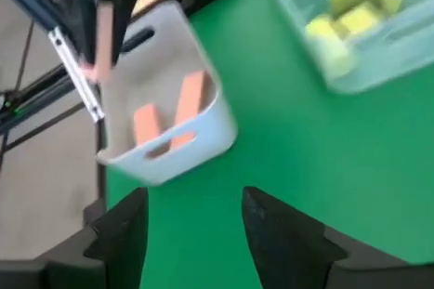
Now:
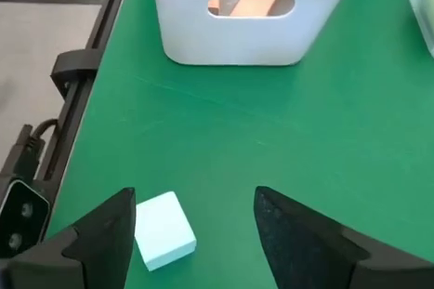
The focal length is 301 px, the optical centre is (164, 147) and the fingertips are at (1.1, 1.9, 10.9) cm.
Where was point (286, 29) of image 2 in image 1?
[202, 142]
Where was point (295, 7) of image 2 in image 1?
[199, 133]
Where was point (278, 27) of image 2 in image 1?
[196, 143]
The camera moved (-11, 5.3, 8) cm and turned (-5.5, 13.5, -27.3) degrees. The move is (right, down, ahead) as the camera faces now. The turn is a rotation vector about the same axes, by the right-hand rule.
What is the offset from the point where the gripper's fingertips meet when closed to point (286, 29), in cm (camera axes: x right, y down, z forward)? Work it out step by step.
Match in image 1: (202, 142)
Lens distortion: small
Without the rotation = (202, 142) rotated by (5.5, -13.5, 27.3) degrees = (138, 115)
Disparity in x = 138 - 286 = -148 px
Pixels from centre = 138 - 164 = -26 px
Depth = (focal length * move right - pixels from centre * move ahead) / disparity = (301 * (-11) - (-26) * 8) / (-148) = (-3311 - (-208)) / (-148) = -3103 / (-148) = 21.0 cm
Right of the camera = (x - centre x) * depth / focal length = (286 - 164) * 21.0 / 301 = 8.5 cm
Down from the camera = (y - centre y) * depth / focal length = (29 - 147) * 21.0 / 301 = -8.2 cm
From the fingertips = (right, down, depth) - fingertips = (8.5, -8.2, 21.0) - (1.1, 1.9, 10.9) = (7.4, -10.1, 10.1) cm
Is that point where the fingertips would close? no
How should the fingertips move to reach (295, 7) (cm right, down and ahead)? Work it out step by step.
Match in image 1: (199, 133)
Lens distortion: small
Without the rotation = (199, 133) rotated by (5.5, -13.5, 27.3) degrees = (140, 106)
Disparity in x = 140 - 295 = -155 px
Pixels from centre = 140 - 164 = -24 px
Depth = (focal length * move right - pixels from centre * move ahead) / disparity = (301 * (-11) - (-24) * 8) / (-155) = (-3311 - (-192)) / (-155) = -3119 / (-155) = 20.1 cm
Right of the camera: about 8.9 cm
Down from the camera: about -9.4 cm
From the fingertips = (right, down, depth) - fingertips = (8.9, -9.4, 20.1) - (1.1, 1.9, 10.9) = (7.8, -11.3, 9.2) cm
Is that point where the fingertips would close? no
